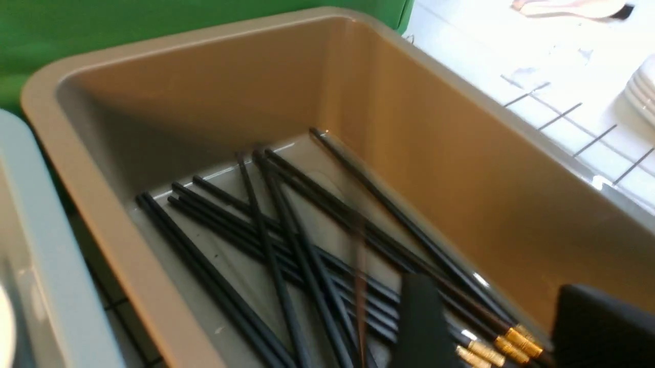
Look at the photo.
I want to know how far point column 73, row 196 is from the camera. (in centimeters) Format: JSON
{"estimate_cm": 17.4}
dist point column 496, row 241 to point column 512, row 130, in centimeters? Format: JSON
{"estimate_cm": 7.3}
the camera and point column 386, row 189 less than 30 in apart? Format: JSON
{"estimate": true}
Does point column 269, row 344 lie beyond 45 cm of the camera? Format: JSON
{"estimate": false}
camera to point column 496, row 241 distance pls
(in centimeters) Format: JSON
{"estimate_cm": 29.5}
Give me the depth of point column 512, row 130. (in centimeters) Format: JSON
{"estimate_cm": 26.8}
